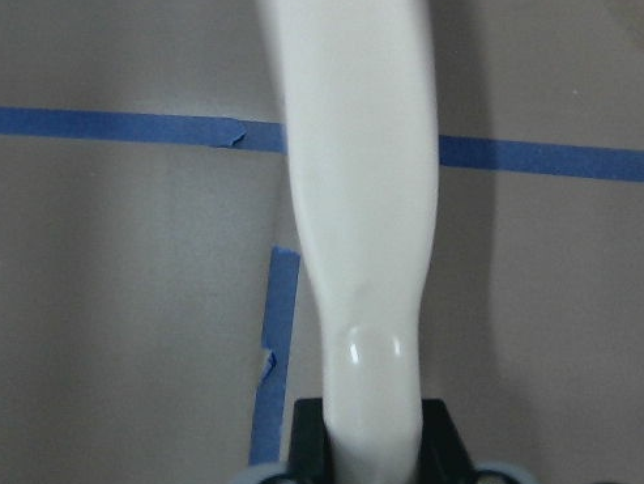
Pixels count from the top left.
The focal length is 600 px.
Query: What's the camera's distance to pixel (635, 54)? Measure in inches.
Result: 7.4 inches
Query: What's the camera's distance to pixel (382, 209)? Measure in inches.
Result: 5.8 inches
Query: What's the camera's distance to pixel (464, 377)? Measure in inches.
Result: 7.7 inches
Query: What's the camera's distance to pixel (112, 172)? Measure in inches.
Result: 8.4 inches
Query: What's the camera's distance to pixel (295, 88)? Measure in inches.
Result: 6.1 inches
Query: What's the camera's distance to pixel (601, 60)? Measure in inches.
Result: 7.5 inches
